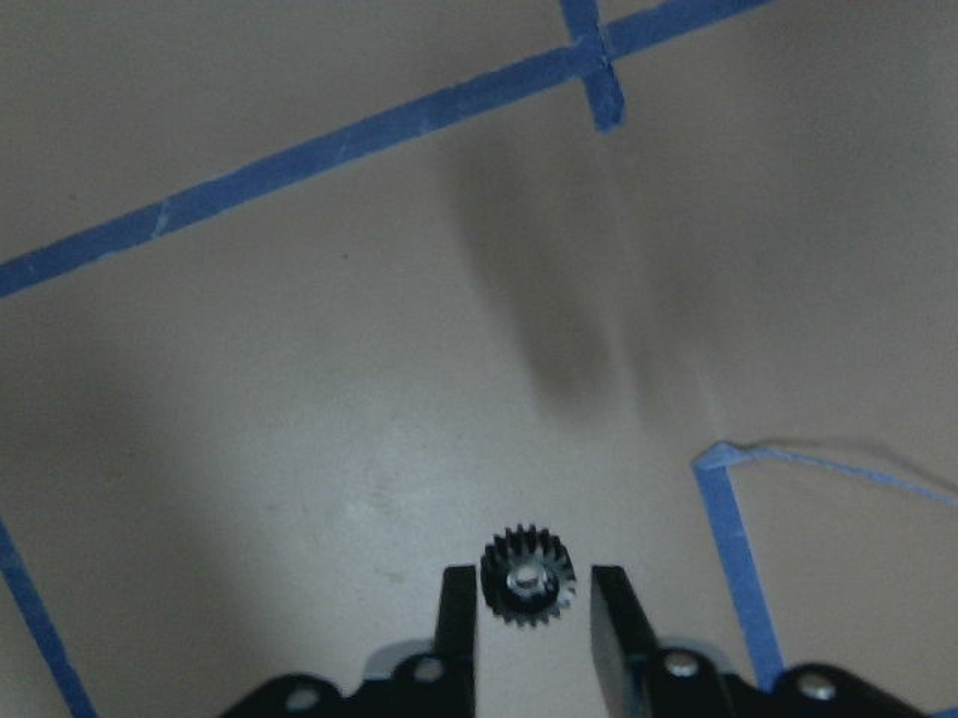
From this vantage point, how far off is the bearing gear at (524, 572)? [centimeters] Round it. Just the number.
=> 18
